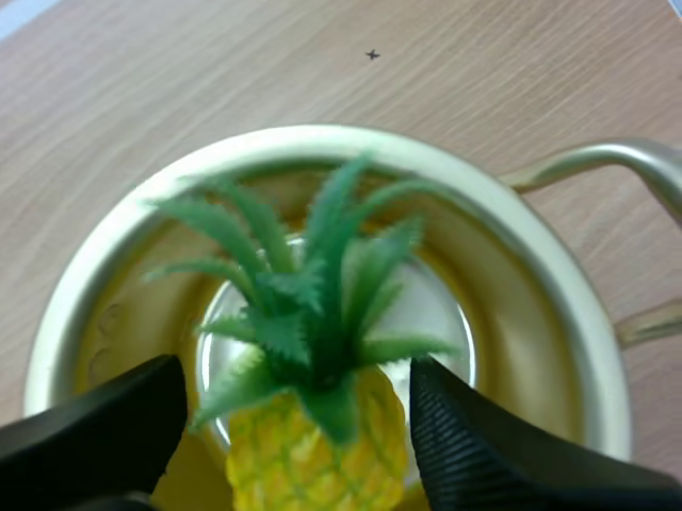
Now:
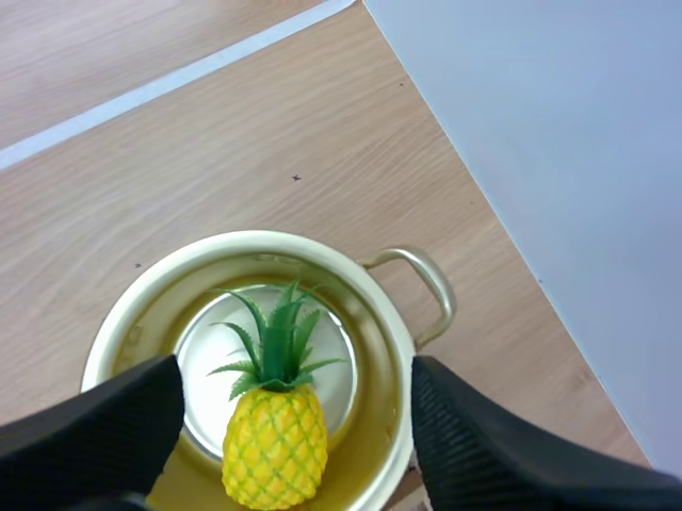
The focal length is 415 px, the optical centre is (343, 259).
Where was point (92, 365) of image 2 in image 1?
[37, 372]
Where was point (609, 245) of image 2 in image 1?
out of view
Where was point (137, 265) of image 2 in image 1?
hidden
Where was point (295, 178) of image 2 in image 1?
[371, 55]
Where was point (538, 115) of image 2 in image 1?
out of view
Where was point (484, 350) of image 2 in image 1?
out of view
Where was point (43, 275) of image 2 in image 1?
[22, 222]
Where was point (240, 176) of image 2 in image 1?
[285, 57]
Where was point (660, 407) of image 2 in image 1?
out of view
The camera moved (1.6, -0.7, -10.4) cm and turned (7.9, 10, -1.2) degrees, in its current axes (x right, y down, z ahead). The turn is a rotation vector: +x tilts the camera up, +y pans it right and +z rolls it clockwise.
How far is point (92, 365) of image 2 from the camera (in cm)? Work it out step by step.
Same point in image 1: (37, 372)
Lens distortion: small
Without the rotation = (37, 372) rotated by (-7.9, -10, 1.2) degrees = (-119, 454)
Parallax in x = -119 - 92 = -211 px
Pixels from centre = -119 - 343 = -462 px
Depth = (focal length * move right - pixels from centre * move ahead) / parallax = (415 * 1.6 - (-462) * (-10.4)) / (-211) = (664 - 4804.8) / (-211) = -4140.8 / (-211) = 19.6 cm
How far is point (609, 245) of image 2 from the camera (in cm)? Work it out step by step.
Same point in image 1: out of view, so can't triangulate
Estimated depth: about 31.6 cm
